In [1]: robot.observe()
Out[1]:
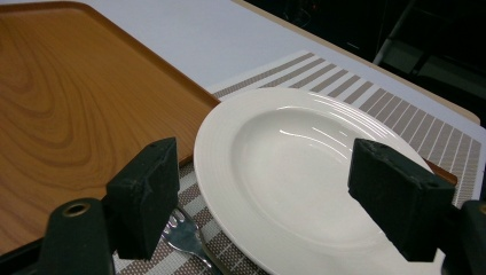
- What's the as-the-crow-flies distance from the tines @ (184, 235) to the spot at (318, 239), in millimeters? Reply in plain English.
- In the real scene, the tines @ (184, 235) and the spot at (318, 239) are separated by 99mm, point to point.
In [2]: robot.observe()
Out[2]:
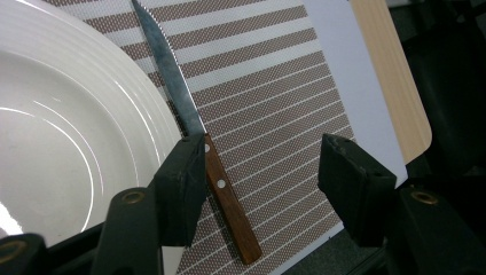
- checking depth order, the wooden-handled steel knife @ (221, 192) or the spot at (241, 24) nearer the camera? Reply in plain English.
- Looking at the wooden-handled steel knife @ (221, 192) and the spot at (241, 24), what sits nearer the lens is the wooden-handled steel knife @ (221, 192).
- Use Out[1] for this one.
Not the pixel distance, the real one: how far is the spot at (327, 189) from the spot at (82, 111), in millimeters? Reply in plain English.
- The vector from the spot at (327, 189) to the spot at (82, 111) has a length of 244mm.
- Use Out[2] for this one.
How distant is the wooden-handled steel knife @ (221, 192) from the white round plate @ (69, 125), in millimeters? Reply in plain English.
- The vector from the white round plate @ (69, 125) to the wooden-handled steel knife @ (221, 192) has a length of 102mm.
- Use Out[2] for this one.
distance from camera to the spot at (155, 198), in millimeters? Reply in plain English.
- Seen from the camera, the spot at (155, 198) lies at a depth of 67mm.
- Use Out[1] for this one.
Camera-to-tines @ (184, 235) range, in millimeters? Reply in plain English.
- The camera is separated from the tines @ (184, 235) by 175mm.
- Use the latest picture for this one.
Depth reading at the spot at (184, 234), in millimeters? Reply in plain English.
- The range from the camera to the spot at (184, 234) is 73mm.
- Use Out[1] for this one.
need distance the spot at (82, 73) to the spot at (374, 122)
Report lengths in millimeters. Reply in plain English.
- The straight-line distance between the spot at (82, 73) and the spot at (374, 122) is 330mm.
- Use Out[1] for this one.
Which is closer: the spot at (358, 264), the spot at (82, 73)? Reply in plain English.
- Measured from the camera, the closer of the spot at (358, 264) and the spot at (82, 73) is the spot at (358, 264).
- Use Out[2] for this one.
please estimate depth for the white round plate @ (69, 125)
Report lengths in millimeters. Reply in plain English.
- The z-distance from the camera to the white round plate @ (69, 125) is 143mm.
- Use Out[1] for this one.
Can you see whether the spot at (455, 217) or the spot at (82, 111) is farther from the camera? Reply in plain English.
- Comparing the spot at (455, 217) with the spot at (82, 111), the object at greater depth is the spot at (82, 111).
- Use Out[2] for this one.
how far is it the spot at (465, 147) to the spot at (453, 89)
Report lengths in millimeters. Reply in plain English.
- The spot at (465, 147) and the spot at (453, 89) sit about 170mm from each other.
